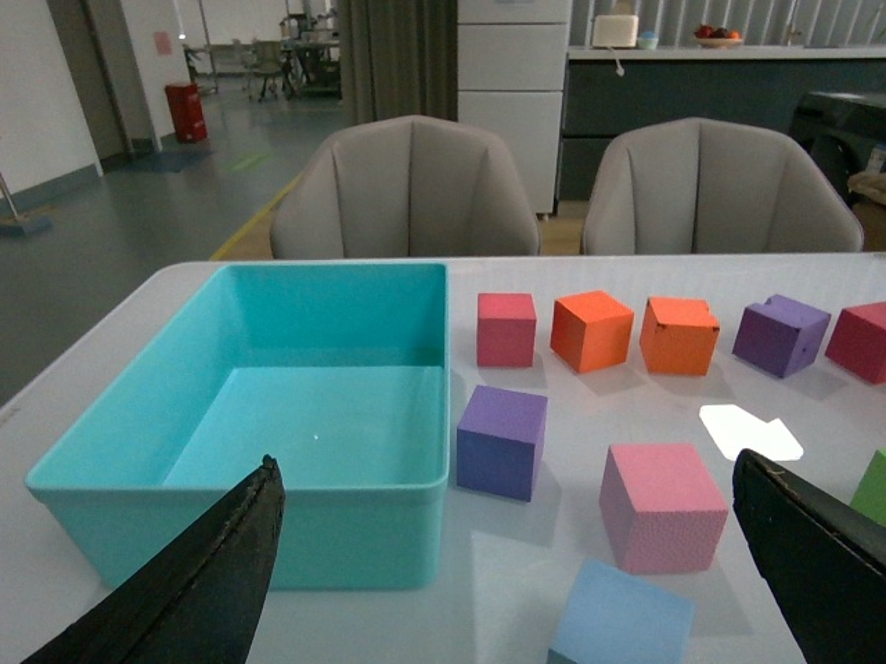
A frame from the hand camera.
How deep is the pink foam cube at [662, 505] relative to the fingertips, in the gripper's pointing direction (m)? Looks like 0.163 meters.
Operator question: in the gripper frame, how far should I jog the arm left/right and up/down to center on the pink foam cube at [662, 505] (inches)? Go 5.0 inches to the right and 7.4 inches down.
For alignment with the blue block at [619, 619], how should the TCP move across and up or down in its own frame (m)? Aligning the claw with the blue block at [619, 619] in the gripper's own frame takes 0.080 meters to the right and 0.191 meters down.
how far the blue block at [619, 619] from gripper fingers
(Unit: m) The blue block at [619, 619] is 0.226 meters away.
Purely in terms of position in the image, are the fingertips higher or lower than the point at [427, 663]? The fingertips are higher in the image.
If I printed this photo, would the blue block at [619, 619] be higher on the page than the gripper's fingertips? No.
